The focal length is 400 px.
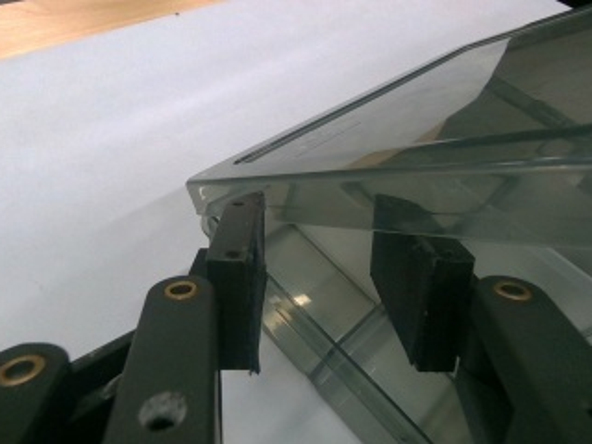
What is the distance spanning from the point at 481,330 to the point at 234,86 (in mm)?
223

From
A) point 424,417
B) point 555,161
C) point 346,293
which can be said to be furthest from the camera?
point 346,293

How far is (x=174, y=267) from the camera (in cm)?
17.0

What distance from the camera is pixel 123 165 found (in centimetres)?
19.8

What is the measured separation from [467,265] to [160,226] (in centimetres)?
14.0

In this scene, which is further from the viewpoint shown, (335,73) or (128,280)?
(335,73)

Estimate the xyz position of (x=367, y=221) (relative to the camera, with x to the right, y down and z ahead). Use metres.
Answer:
(0.016, 0.000, 0.090)

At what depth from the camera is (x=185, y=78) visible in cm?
24.9

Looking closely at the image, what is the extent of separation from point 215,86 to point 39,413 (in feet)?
0.75

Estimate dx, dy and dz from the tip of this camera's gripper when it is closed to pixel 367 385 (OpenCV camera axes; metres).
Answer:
(0.022, 0.061, 0.044)

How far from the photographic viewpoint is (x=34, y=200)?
0.18 m

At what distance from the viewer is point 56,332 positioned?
144mm

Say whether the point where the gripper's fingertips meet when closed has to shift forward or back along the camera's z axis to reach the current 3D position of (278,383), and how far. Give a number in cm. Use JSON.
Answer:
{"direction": "forward", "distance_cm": 3.7}

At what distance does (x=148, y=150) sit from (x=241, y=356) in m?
0.16

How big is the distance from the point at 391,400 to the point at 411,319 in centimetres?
8.4

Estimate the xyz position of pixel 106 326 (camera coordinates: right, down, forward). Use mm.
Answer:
(-72, 40, 149)

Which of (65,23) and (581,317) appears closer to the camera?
(581,317)

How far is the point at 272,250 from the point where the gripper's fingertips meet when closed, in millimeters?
75

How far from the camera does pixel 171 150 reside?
210mm

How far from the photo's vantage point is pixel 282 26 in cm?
31.1

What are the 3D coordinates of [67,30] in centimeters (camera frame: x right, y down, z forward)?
(-17.1, -14.4, 29.2)

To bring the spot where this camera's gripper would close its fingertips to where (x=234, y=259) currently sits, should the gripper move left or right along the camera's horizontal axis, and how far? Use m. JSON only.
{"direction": "left", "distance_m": 0.017}

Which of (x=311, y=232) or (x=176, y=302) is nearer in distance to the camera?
(x=176, y=302)

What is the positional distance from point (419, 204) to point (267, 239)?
11.3cm

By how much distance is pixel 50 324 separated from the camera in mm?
145

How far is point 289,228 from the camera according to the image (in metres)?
0.19

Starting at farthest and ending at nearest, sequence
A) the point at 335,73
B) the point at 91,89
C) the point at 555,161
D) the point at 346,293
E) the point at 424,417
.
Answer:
the point at 335,73, the point at 91,89, the point at 346,293, the point at 424,417, the point at 555,161
